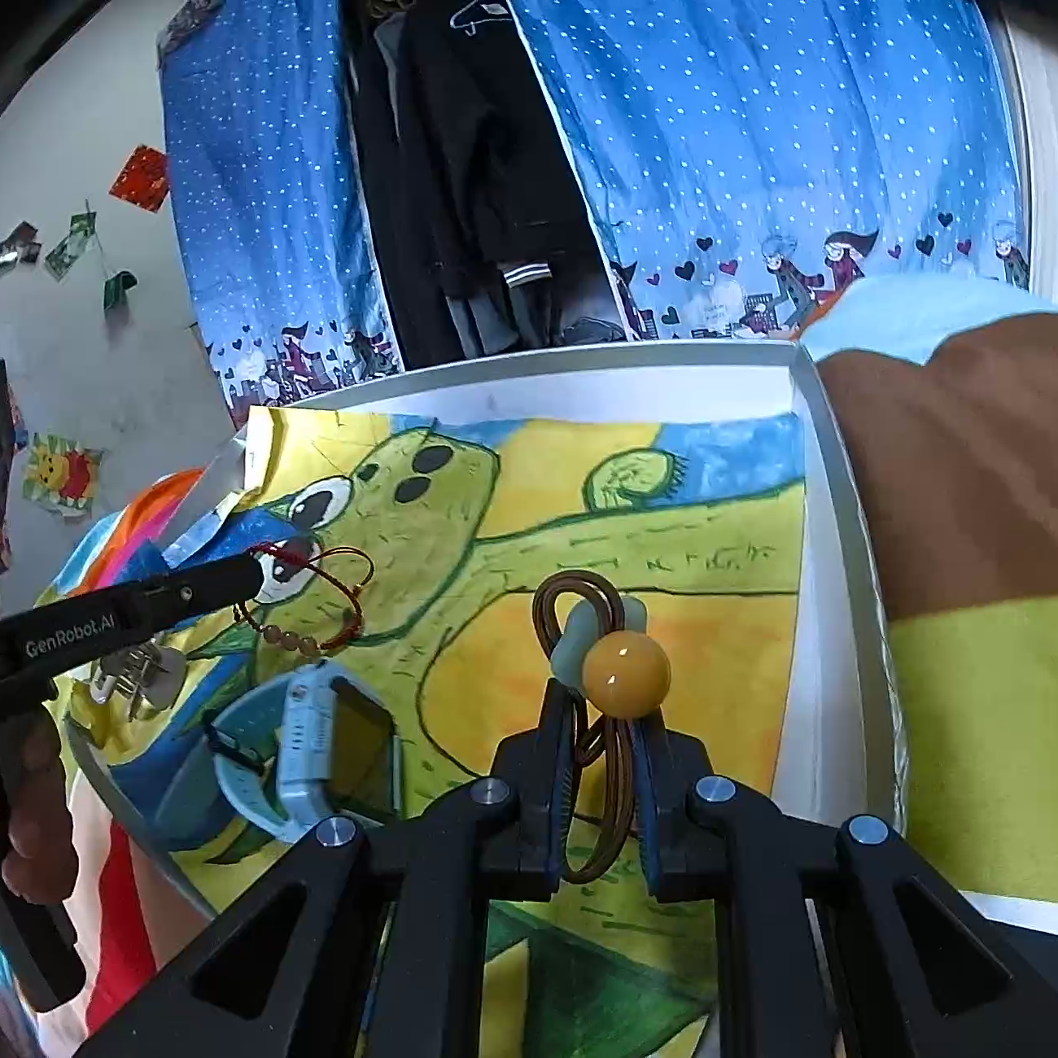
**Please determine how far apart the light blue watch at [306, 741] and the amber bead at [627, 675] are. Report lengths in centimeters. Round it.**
about 8 cm

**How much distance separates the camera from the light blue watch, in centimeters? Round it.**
about 10 cm

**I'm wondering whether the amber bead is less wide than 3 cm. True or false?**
true

